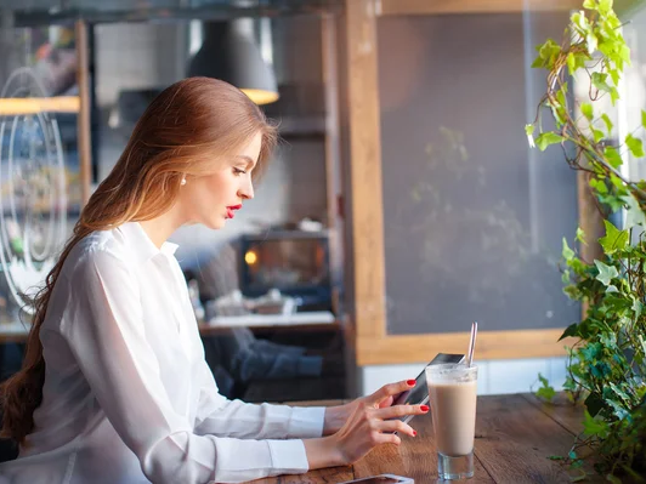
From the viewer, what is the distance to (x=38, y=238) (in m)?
3.57

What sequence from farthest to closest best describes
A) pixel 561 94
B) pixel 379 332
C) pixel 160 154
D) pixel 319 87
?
pixel 319 87, pixel 379 332, pixel 160 154, pixel 561 94

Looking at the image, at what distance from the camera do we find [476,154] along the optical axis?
320 centimetres

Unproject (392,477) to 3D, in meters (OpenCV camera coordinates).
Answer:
(0.11, 0.38, 1.37)

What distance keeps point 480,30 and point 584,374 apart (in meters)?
1.88

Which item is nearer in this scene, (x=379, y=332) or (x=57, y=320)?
(x=57, y=320)

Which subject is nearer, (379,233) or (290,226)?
(379,233)

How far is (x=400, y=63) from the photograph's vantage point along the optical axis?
10.5ft

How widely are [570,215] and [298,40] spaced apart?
219cm

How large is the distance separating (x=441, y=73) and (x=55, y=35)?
186 cm

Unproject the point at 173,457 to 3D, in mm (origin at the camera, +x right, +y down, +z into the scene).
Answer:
(-253, 364, 1429)

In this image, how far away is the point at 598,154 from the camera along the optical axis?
1.30m

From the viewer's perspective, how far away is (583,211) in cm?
318

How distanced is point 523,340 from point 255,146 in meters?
1.73

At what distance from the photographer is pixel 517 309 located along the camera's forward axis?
3204 mm

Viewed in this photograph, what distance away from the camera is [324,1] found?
11.9 feet

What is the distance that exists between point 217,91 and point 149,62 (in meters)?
4.01

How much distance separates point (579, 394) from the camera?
201 centimetres

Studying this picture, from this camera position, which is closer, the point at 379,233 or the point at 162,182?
the point at 162,182

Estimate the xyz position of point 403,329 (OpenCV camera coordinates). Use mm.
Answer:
(305, 330, 3192)

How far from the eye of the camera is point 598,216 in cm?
313

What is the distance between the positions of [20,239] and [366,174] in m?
1.42

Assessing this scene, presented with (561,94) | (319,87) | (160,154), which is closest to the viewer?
(561,94)
